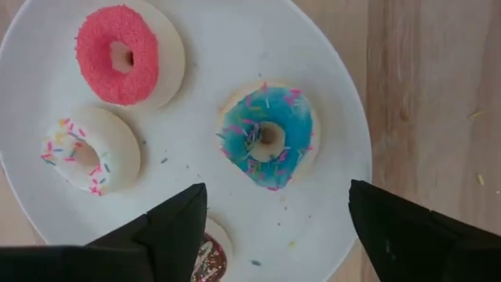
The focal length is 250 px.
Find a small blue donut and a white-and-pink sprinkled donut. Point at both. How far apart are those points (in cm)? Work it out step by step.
Small blue donut: pixel (268, 136), depth ≈ 11.7 cm
White-and-pink sprinkled donut: pixel (82, 153), depth ≈ 14.0 cm
Offset in the image plane ≈ 10.2 cm
Depth offset = 14.0 - 11.7 = 2.3 cm
Total distance = √(offset in the image plane² + depth offset²) = √(10.2² + 2.3²) = 10.5 cm
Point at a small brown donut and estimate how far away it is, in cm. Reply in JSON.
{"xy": [205, 258], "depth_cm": 14.8}
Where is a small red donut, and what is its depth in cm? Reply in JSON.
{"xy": [118, 53], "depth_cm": 11.7}
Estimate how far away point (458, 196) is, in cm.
12.7
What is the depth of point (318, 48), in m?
0.107
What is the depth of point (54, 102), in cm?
14.5
